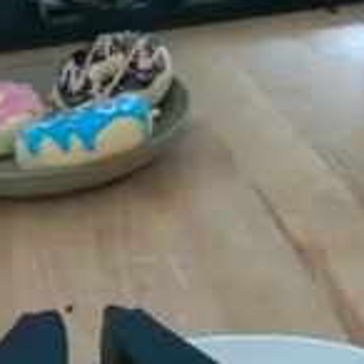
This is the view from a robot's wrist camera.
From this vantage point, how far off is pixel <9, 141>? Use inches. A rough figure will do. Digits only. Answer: 20
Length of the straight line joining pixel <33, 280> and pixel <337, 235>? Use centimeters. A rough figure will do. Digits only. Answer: 15
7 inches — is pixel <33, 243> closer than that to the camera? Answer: No.
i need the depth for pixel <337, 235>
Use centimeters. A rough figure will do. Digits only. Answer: 42
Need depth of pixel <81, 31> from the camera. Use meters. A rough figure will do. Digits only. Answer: 0.73
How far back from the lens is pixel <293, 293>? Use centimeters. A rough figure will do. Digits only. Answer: 38
